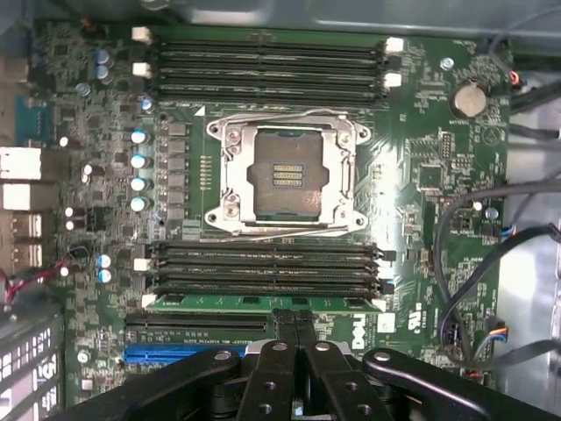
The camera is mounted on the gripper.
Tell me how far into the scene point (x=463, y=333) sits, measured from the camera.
I'd estimate 23 centimeters.

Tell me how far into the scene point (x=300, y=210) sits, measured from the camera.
I'd estimate 22 centimeters.

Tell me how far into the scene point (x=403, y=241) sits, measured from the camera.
I'd estimate 22 centimeters.

